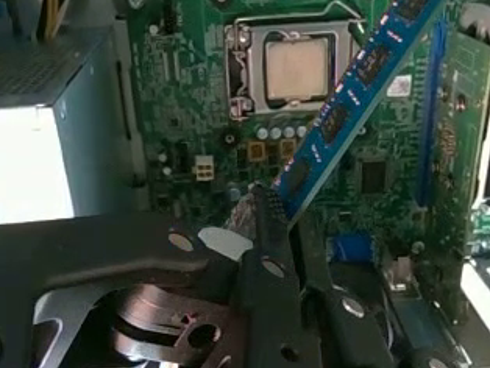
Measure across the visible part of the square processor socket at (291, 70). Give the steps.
Physical span ≈ 4.5 cm
Edges: (291, 22), (291, 111)
Span in the image = 111 - 22 = 89 px
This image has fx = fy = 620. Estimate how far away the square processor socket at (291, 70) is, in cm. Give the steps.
Distance from the camera = focal length · physical span / span in the image = 620 · 4.5 / 89 = 31.3 cm
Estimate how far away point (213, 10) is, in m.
0.315
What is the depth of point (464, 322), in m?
0.334
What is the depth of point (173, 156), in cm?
35.5
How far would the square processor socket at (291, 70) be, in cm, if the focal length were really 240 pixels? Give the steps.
Distance from the camera = focal length · physical span / span in the image = 240 · 4.5 / 89 = 12.1 cm
